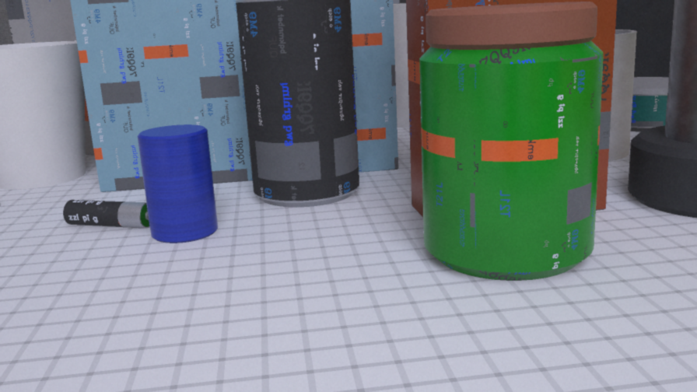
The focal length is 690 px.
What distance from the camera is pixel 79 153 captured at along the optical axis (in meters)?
0.502

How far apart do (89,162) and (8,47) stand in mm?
104

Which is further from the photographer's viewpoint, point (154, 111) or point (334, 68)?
point (154, 111)

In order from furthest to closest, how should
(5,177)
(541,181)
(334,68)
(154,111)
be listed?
(5,177) > (154,111) > (334,68) > (541,181)

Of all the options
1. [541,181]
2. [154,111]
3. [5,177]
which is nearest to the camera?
[541,181]

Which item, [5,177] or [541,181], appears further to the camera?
[5,177]

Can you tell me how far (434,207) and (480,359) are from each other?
8.4cm

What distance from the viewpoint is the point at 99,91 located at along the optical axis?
1.452 feet

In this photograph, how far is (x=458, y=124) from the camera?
0.271 m

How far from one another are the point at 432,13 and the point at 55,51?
11.62 inches

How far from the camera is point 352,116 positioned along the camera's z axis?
0.406 m

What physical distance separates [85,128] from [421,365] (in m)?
0.445

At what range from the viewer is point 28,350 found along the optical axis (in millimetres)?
248

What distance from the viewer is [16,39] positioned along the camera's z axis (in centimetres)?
59.1

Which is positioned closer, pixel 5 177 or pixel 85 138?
pixel 5 177

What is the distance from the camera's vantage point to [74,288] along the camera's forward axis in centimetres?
30.2

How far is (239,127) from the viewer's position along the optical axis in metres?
0.458

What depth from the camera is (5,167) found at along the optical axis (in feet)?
1.558

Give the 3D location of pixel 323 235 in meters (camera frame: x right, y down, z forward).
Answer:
(-0.013, 0.020, 0.353)

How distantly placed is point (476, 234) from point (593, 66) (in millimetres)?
80

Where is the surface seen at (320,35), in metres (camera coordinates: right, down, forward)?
(-0.016, -0.088, 0.376)

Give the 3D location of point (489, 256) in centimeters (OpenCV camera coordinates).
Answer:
(5.7, 2.4, 27.8)

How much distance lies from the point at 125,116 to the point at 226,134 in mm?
66
